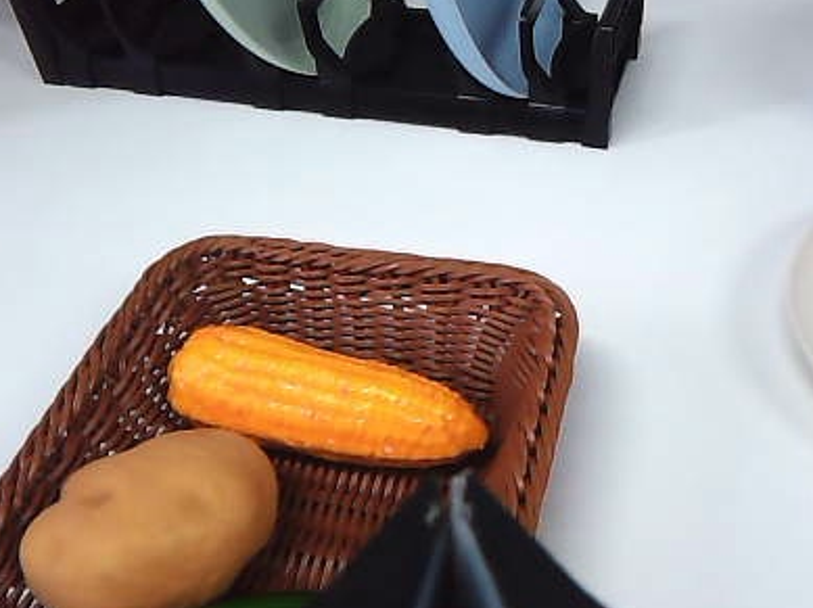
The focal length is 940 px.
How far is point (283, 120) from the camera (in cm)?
62.1
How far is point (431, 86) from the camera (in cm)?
60.3
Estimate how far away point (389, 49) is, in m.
0.640
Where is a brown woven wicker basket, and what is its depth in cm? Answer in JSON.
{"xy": [354, 291], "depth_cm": 42.2}
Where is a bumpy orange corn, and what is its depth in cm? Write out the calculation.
Location: (320, 395)
Endpoints: (172, 361), (485, 446)
Size in the image = √((485 − 172)² + (446 − 361)²) = 324 px
True size ≈ 13.3 cm
Distance from the camera = focal length × true size ÷ size in the image = 940 × 13.3 ÷ 324 = 38.6 cm
